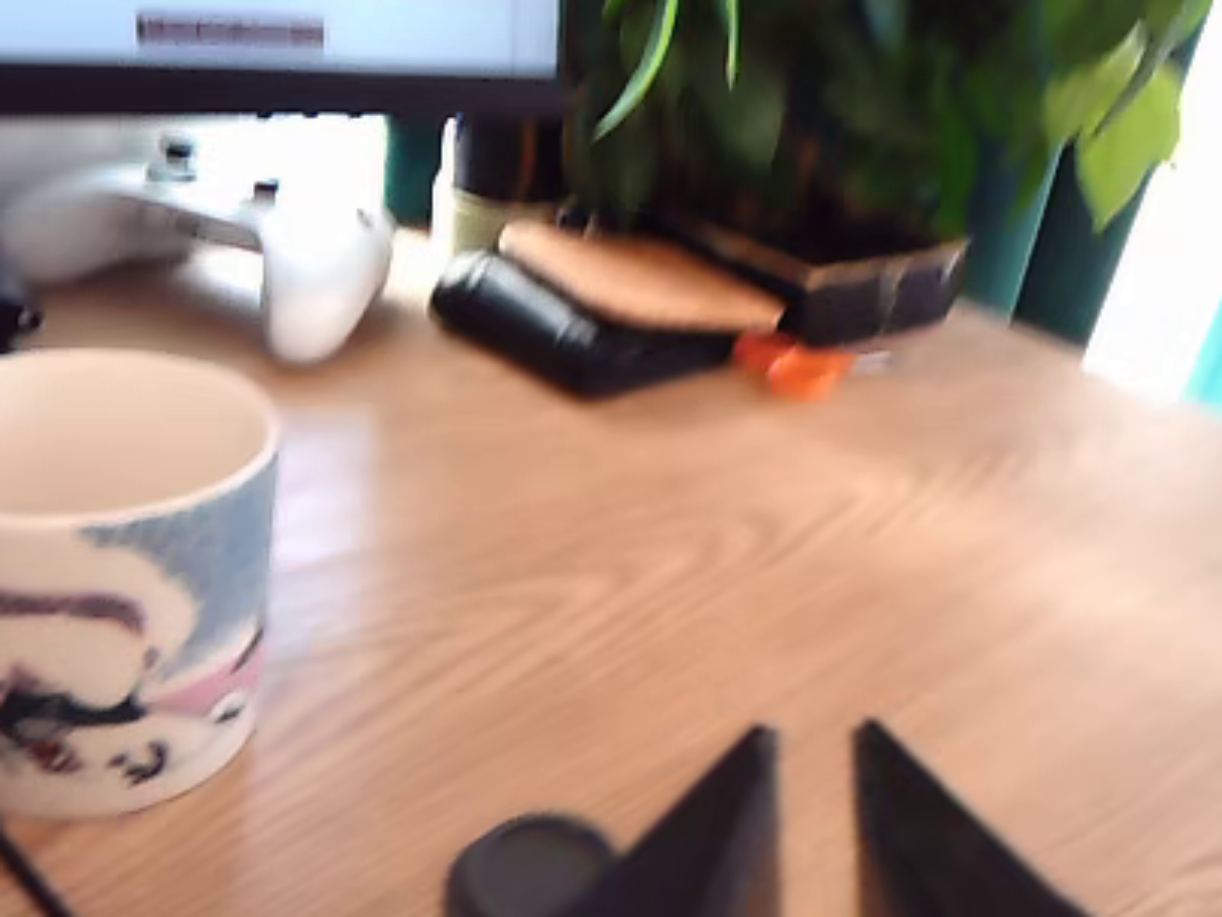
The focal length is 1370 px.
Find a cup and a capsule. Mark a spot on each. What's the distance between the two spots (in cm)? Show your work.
Cup: pixel (71, 585), depth: about 27.7 cm
Capsule: pixel (518, 879), depth: about 27.5 cm
Offset in the image plane: about 10.8 cm
Depth offset = 27.7 - 27.5 = 0.2 cm
Straight-line distance = sqrt(offset in the image plane^2 + depth offset^2) = sqrt(10.8^2 + 0.2^2) = 10.8 cm
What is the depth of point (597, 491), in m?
0.480
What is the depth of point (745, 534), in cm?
47.1
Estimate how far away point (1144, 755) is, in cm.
39.3
